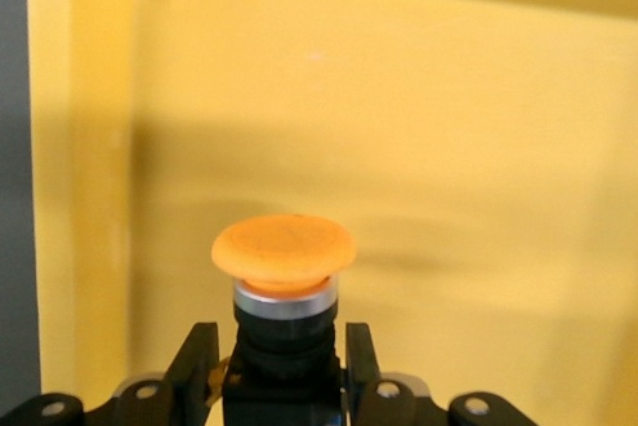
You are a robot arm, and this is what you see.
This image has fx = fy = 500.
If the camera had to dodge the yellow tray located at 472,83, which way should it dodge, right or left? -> Left.
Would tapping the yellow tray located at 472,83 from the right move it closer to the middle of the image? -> Yes.
